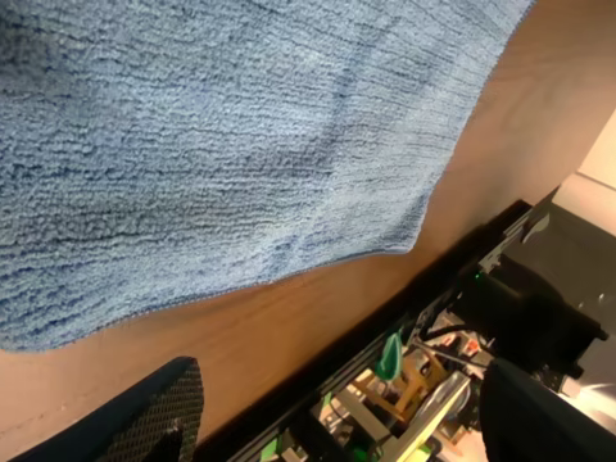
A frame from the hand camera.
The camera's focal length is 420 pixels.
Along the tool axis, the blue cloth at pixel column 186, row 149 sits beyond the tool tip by 7 centimetres.
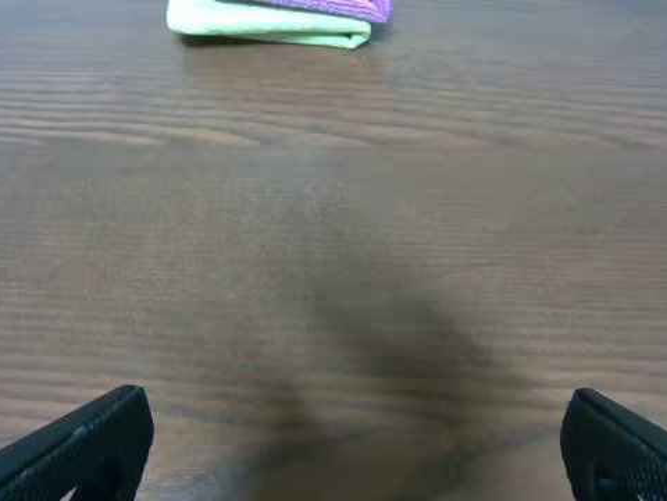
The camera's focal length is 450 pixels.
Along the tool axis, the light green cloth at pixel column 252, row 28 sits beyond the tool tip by 32 centimetres.
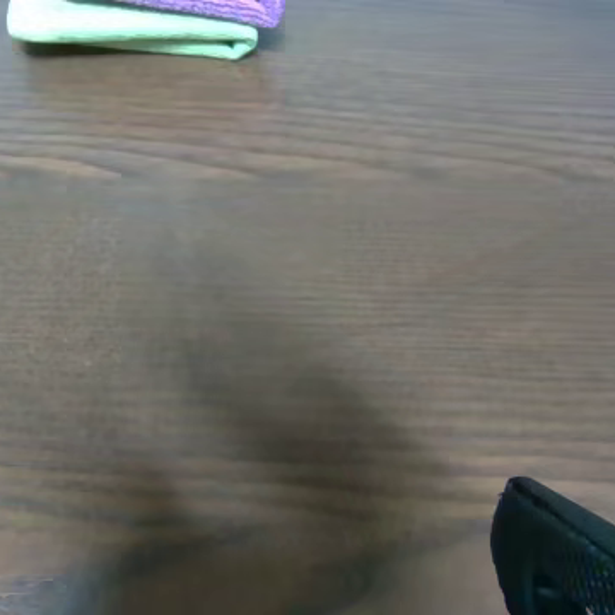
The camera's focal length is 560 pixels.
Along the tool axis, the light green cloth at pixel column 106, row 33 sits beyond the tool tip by 32 centimetres.
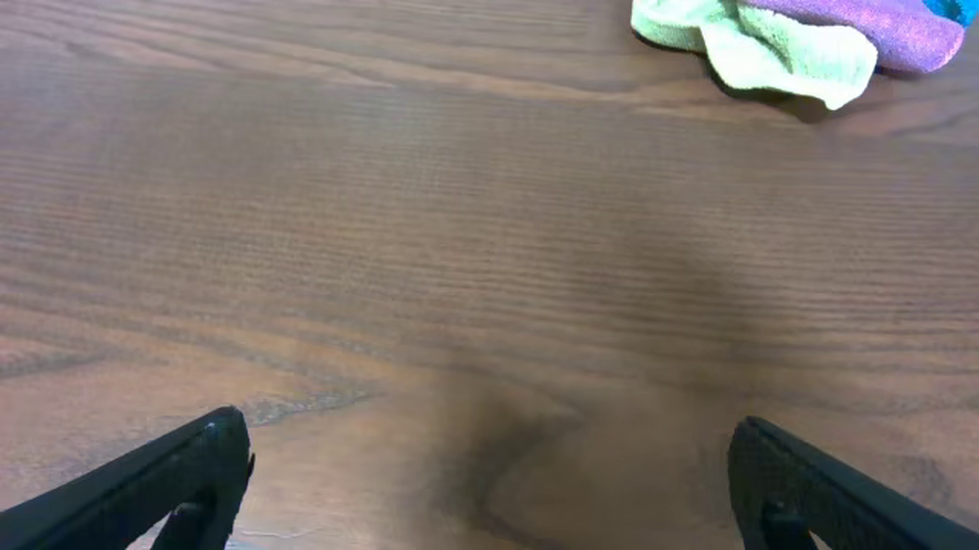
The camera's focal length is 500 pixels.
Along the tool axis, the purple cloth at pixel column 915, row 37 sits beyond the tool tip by 22 centimetres.
